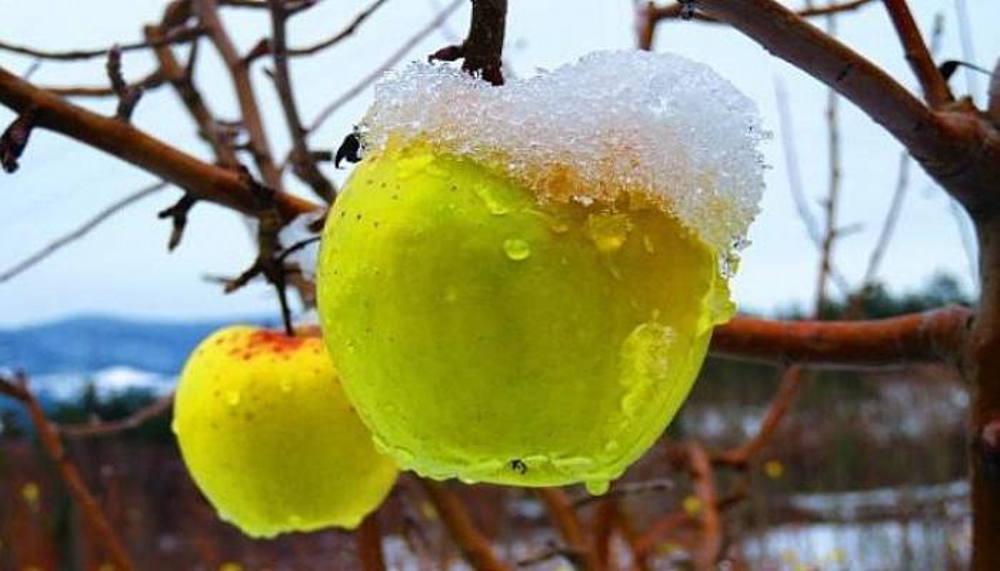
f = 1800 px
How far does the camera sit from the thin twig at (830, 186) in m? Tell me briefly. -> 0.779 m.
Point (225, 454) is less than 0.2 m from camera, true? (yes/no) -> no
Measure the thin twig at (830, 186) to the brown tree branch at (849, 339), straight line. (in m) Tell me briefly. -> That's roughly 0.367 m.
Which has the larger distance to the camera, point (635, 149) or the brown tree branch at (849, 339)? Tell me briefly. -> That would be the brown tree branch at (849, 339).
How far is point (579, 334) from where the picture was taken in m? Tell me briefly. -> It's 0.290 m away.
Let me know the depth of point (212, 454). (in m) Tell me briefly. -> Close to 0.405 m.
